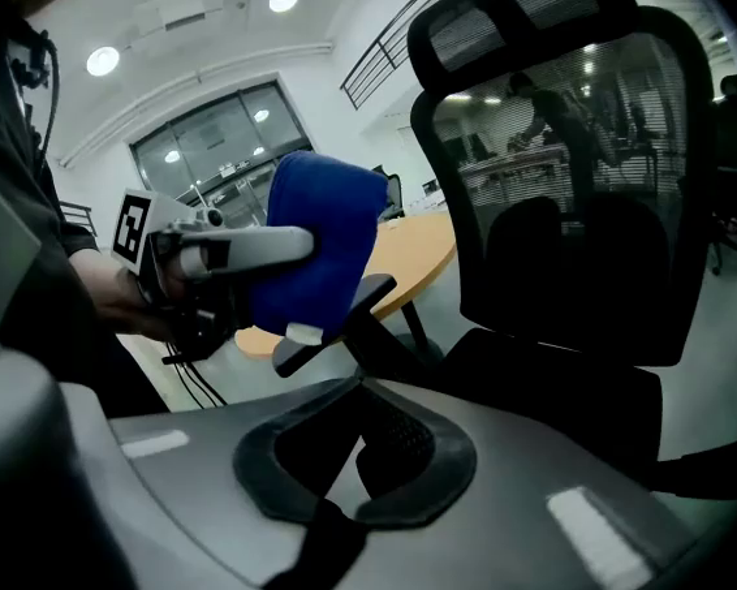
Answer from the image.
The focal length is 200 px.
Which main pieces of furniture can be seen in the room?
Office chairs and tables
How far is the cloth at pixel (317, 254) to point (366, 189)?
The distance separating the cloth at pixel (317, 254) and point (366, 189) is roughly 2.4 in.
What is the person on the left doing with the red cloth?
The cloth is blue, not red; it's being held up with a gripper.
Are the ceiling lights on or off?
The ceiling lights are on.
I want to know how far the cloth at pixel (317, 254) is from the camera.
The scene depth at the cloth at pixel (317, 254) is 5.5 in.
